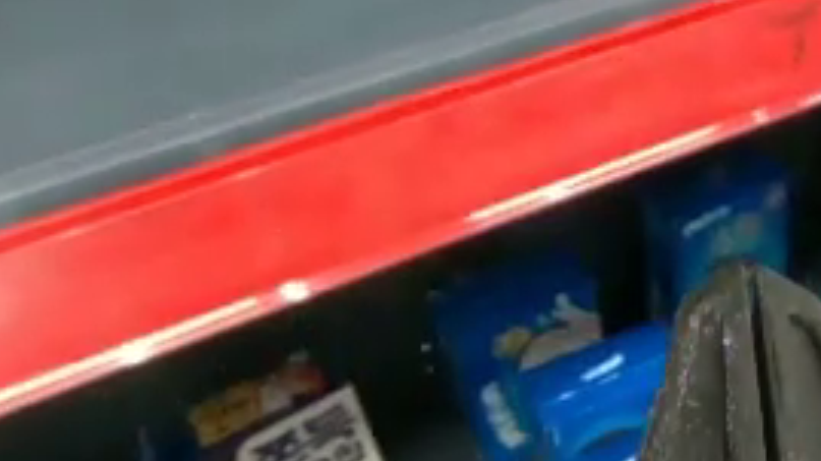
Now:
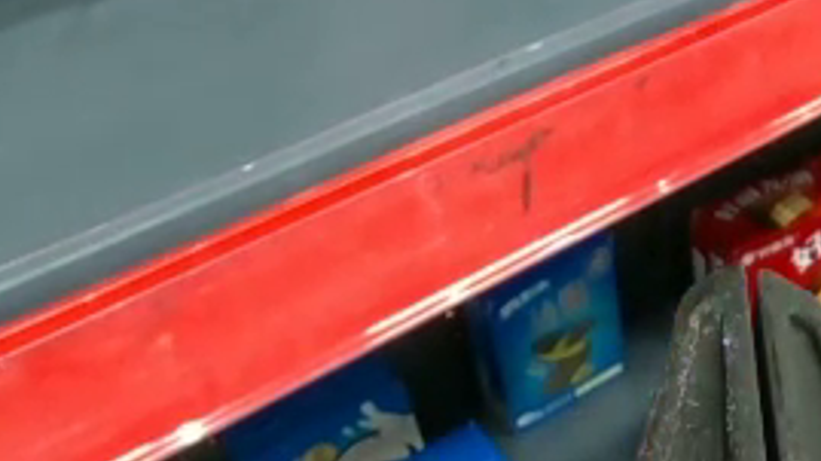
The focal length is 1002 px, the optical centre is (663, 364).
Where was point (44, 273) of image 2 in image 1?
[447, 55]
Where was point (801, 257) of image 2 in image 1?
out of view
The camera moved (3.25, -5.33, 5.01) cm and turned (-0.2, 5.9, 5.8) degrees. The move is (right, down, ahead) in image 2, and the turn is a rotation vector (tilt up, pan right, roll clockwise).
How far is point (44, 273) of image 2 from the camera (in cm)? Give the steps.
Match in image 1: (447, 55)
Lens distortion: small
Corrected for the turn = (447, 55) rotated by (0.2, -5.9, -5.8) degrees = (304, 71)
Disparity in x = 304 - 44 = 260 px
Pixels from centre = 304 - 663 = -359 px
Depth = (focal length · move right - pixels from centre · move ahead) / disparity = (1002 · 3.25 - (-359) · 5.01) / 260 = (3256.5 - (-1798.59)) / 260 = 5055.09 / 260 = 19.4 cm
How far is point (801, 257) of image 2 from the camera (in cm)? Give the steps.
Match in image 1: out of view, so can't triangulate
Depth ≈ 64.1 cm
